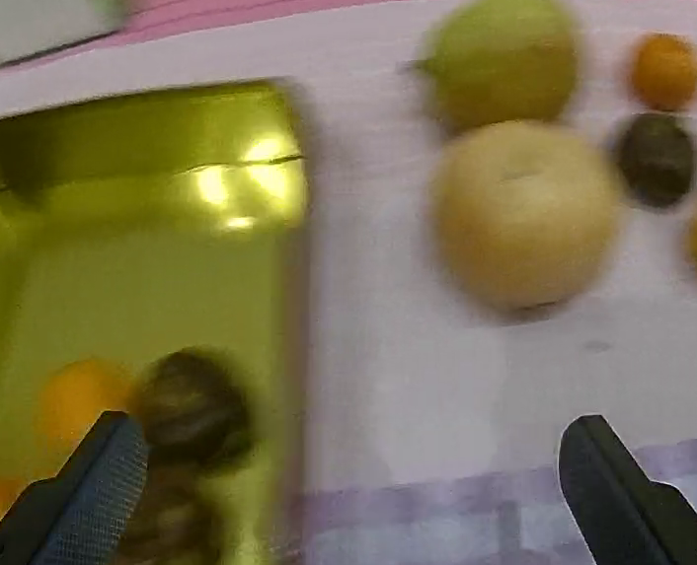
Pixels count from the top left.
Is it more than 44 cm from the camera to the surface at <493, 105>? No
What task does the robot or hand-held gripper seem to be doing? It seems to be moving fruit between the table and a shiny gold container.
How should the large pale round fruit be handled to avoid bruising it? Grip it gently around its sides
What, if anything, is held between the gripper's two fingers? Nothing
